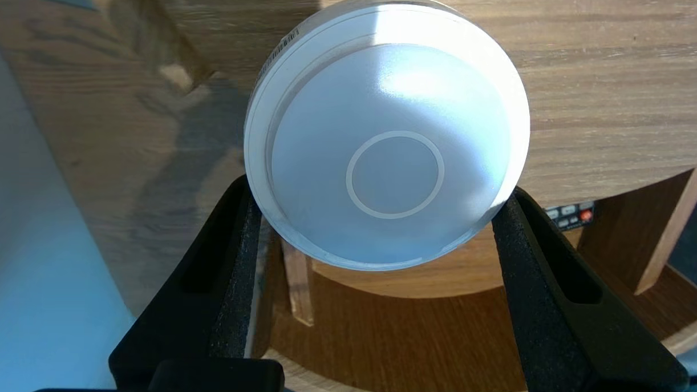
Compare point (x=660, y=275) with point (x=116, y=258): which one is closer to the camera? Format: JSON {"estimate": "point (x=660, y=275)"}
Out of point (x=198, y=216) and point (x=12, y=38), which one is the farther away? Format: JSON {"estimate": "point (x=198, y=216)"}
What's the spatial distance between point (x=515, y=16) and point (x=116, y=258) (cm)? Format: JSON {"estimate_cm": 91.9}
